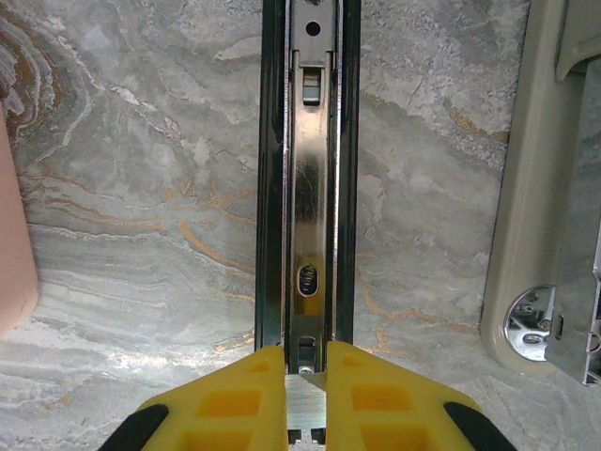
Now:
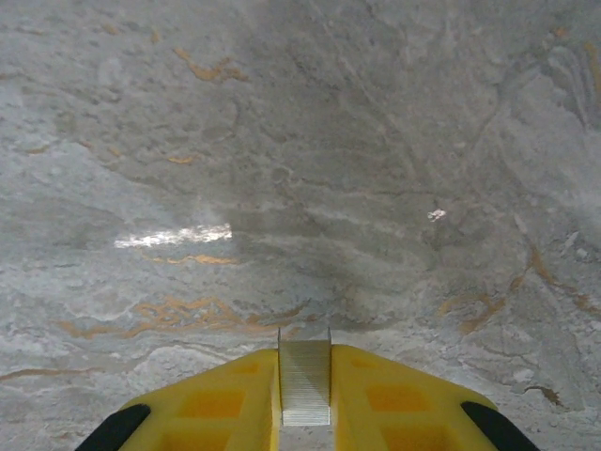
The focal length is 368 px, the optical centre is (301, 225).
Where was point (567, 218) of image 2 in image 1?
out of view
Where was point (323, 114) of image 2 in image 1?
out of view
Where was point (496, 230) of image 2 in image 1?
out of view
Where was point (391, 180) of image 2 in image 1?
out of view
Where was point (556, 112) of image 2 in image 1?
out of view
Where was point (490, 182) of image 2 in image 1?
out of view
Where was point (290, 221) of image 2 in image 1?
out of view
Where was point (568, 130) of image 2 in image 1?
out of view
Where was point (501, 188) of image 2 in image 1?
out of view
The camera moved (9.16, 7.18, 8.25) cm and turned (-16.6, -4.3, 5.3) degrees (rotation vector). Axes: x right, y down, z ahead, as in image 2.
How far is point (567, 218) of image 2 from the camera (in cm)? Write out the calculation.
In image 1: out of view, so can't triangulate
Depth ≈ 8.8 cm
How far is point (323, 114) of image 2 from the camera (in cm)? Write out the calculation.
In image 1: out of view, so can't triangulate
Depth ≈ 8.1 cm
